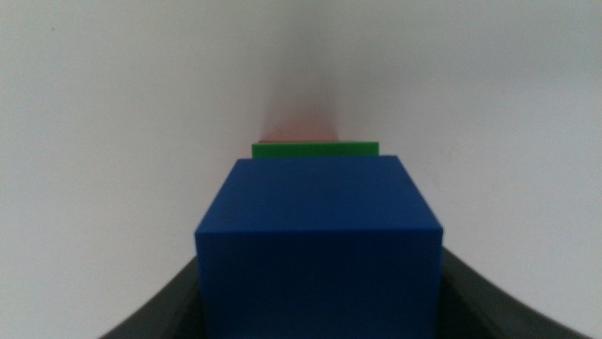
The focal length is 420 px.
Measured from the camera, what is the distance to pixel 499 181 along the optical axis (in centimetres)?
26.7

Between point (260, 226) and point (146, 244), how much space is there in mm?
196

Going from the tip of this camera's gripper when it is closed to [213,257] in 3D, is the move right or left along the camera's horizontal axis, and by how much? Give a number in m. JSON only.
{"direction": "left", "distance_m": 0.023}

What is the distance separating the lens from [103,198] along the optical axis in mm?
260

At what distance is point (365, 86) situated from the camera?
260 mm

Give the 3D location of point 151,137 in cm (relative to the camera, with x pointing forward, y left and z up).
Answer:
(25.8, 9.3, 2.0)

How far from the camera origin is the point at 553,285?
0.900 feet

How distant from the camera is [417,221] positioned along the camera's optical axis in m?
0.096

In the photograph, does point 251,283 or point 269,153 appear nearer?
point 251,283

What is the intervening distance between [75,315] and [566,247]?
12.27 inches

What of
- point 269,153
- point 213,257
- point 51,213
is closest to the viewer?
point 213,257

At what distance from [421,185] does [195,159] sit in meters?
0.141

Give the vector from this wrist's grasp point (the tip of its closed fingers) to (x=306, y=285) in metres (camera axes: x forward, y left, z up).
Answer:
(-0.028, 0.004, 0.004)

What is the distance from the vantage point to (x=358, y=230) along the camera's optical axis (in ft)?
0.299

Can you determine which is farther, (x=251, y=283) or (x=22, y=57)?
(x=22, y=57)

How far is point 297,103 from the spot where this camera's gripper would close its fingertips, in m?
0.157

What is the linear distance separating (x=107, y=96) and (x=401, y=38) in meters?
0.180

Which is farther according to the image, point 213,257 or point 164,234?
point 164,234

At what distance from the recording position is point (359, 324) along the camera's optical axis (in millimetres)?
94

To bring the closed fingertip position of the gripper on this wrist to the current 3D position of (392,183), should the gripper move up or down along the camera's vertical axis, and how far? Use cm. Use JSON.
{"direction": "up", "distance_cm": 2.5}

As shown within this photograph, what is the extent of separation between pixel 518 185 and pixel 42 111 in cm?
29.3

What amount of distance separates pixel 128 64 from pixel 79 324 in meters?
0.163

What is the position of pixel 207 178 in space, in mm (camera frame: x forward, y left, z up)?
(260, 60, -4)

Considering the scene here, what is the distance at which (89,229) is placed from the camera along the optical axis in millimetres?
261

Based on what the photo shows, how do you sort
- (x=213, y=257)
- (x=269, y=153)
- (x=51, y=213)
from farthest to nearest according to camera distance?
(x=51, y=213)
(x=269, y=153)
(x=213, y=257)

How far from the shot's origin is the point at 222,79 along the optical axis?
0.256 metres

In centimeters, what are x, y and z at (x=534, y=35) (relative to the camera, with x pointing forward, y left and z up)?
(26.1, -14.0, 8.3)
